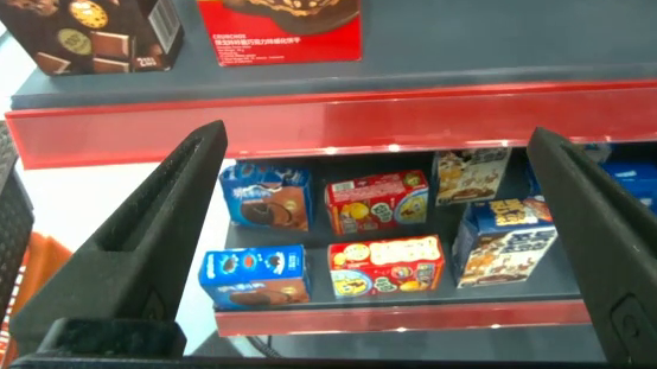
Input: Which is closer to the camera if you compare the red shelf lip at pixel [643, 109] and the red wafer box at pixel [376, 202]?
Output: The red shelf lip.
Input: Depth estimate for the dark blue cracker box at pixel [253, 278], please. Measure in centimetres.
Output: 47.8 cm.
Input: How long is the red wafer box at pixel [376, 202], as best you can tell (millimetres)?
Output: 146 mm.
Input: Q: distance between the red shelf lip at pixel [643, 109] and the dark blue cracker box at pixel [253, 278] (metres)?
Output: 0.424 m.
